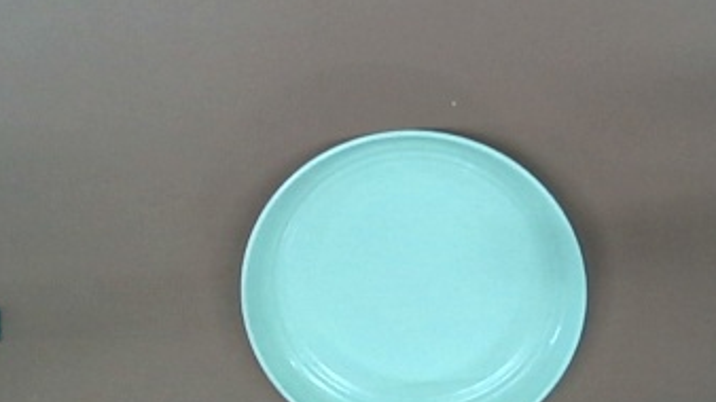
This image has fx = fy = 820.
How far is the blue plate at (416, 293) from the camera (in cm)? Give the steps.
True size ≈ 20.2 cm
Edges: (242, 290), (585, 290)
Apparent size = 585 − 242 = 343 px
Distance from the camera = focal length × true size / apparent size = 820 × 20.2 / 343 = 48.3 cm
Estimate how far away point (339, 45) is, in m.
0.46
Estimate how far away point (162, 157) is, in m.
0.48
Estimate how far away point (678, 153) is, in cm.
47.1
